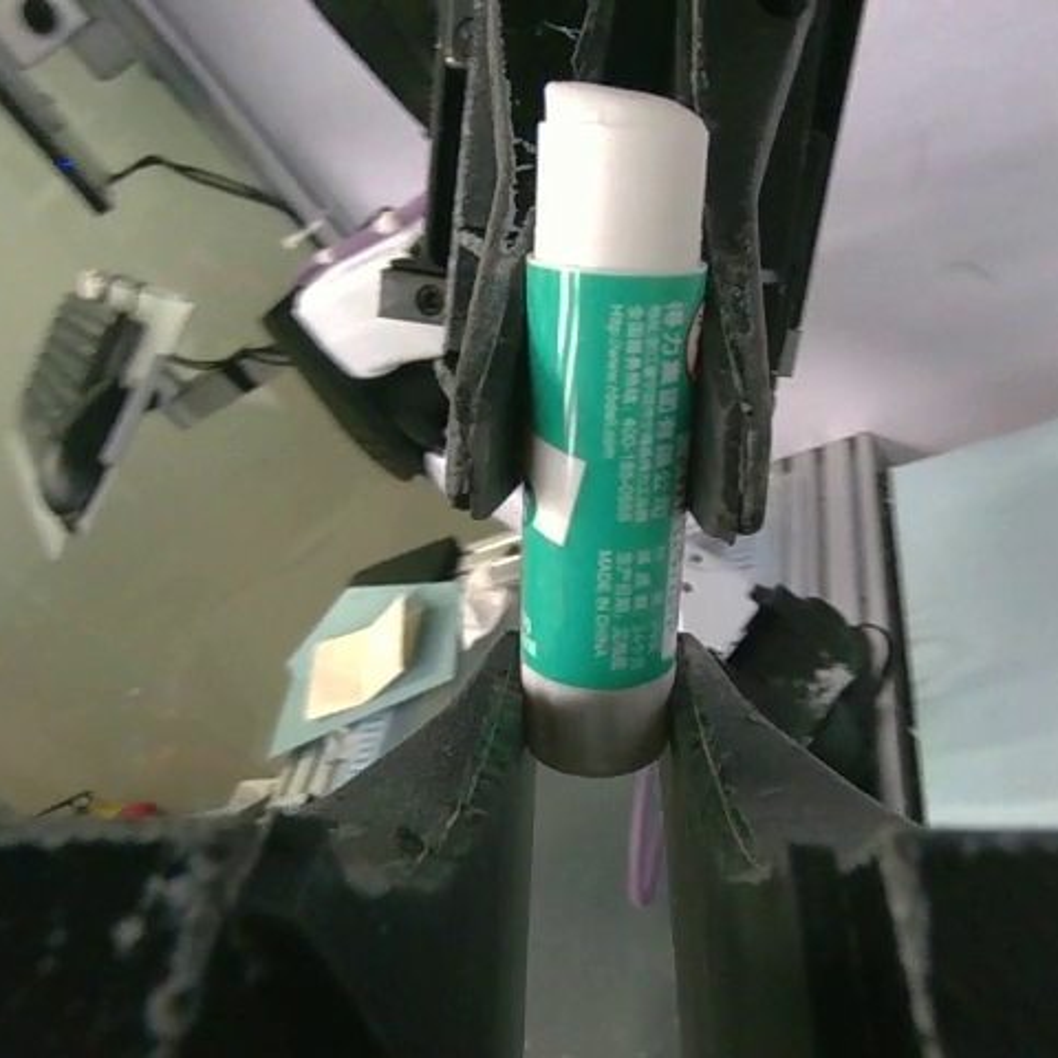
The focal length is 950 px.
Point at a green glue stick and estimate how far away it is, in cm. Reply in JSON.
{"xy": [613, 270], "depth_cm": 9.2}
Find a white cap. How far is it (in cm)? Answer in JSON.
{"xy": [620, 137], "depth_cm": 8.9}
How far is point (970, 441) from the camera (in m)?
0.79
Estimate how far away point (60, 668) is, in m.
1.51
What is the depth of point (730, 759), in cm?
9.2
